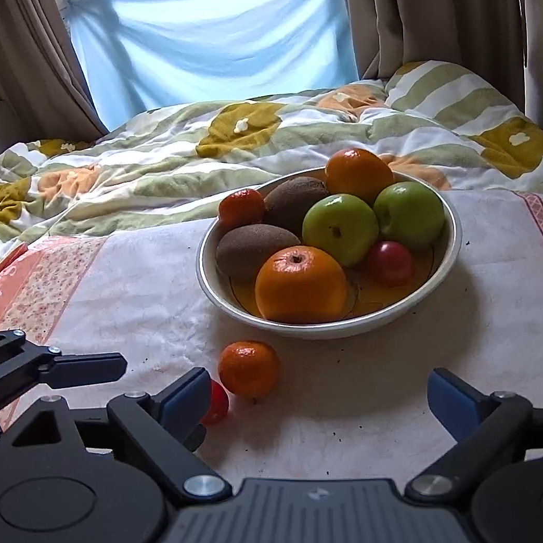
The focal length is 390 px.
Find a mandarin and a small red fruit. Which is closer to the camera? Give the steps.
Mandarin: pixel (300, 286), depth ≈ 23.0 cm
Small red fruit: pixel (390, 263), depth ≈ 26.0 cm
Compare the depths: 23.0 < 26.0
Closer: mandarin
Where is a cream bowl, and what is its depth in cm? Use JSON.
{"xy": [214, 282], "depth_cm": 27.6}
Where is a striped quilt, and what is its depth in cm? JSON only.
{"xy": [176, 178], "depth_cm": 85.8}
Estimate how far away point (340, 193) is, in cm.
27.9
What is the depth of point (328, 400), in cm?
22.3
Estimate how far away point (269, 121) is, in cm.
91.8
